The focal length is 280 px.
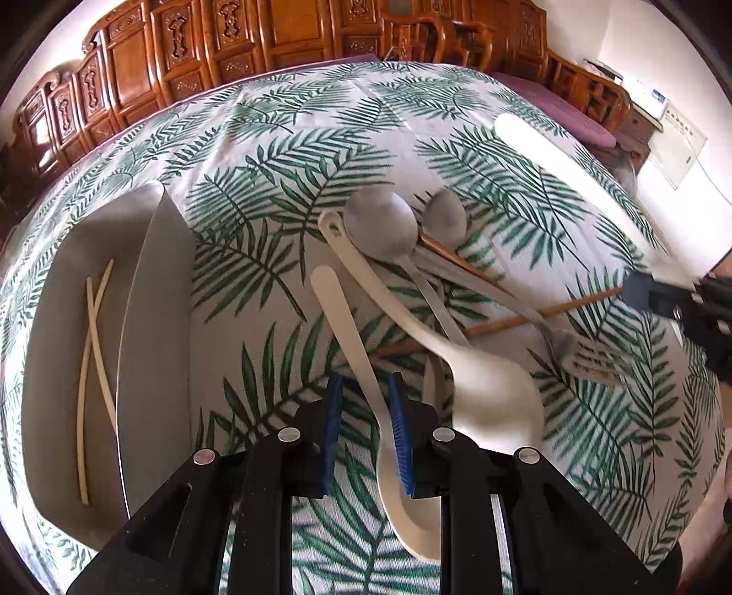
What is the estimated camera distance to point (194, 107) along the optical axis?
1.077 feet

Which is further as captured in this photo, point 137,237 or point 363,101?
point 363,101

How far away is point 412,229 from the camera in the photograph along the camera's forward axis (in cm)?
15.8

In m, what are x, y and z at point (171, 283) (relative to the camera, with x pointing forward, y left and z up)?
(0.130, 0.108, 0.016)

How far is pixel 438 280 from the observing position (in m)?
0.16

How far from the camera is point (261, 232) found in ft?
0.58

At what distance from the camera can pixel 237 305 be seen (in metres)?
0.15

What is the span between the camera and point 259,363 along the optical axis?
136 millimetres

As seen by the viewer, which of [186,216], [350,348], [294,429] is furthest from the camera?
[186,216]

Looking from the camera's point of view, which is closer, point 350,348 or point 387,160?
point 350,348

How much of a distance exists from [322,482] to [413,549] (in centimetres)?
7.1

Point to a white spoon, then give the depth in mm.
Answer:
[352, 338], 142 mm

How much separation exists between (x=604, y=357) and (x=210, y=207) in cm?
31.0

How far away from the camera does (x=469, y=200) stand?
0.631 ft

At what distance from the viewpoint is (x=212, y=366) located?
0.440 ft

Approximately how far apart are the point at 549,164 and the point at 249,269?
0.552ft

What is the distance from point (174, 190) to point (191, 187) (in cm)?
2.3

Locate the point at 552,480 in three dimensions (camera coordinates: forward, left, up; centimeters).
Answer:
(5.3, -5.1, -4.6)
